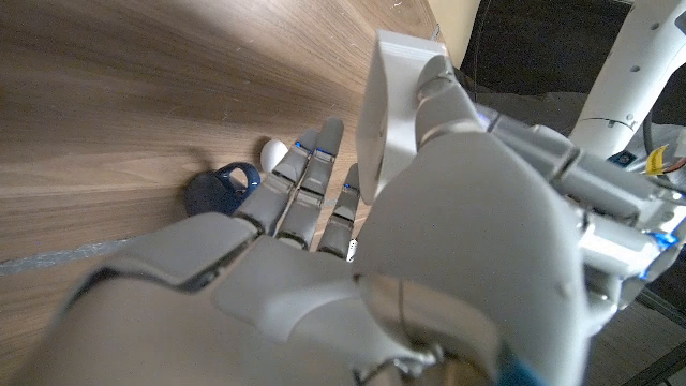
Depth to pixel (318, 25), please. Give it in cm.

About 33.6 cm.

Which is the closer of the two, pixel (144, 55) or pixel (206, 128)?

Pixel (144, 55).

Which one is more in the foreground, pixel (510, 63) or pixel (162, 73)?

Pixel (162, 73).

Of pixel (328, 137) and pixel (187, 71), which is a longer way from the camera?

Pixel (187, 71).

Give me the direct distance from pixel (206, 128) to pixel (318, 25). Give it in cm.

About 20.1 cm.

